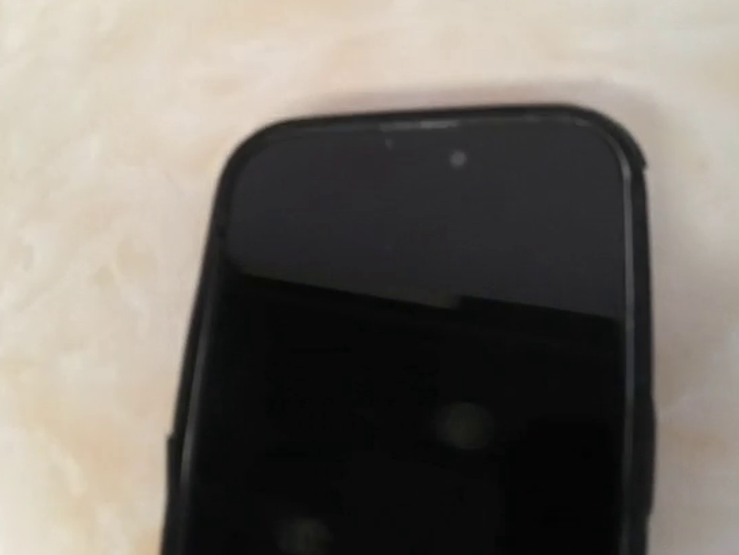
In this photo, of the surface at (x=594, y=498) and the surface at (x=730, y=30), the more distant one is the surface at (x=730, y=30).
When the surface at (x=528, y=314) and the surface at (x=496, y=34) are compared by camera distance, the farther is the surface at (x=496, y=34).
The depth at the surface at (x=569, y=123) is 110 millimetres.
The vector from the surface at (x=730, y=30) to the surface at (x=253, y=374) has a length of 109 millimetres.
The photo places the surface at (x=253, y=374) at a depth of 115 millimetres.
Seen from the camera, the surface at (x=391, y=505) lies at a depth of 103 millimetres.
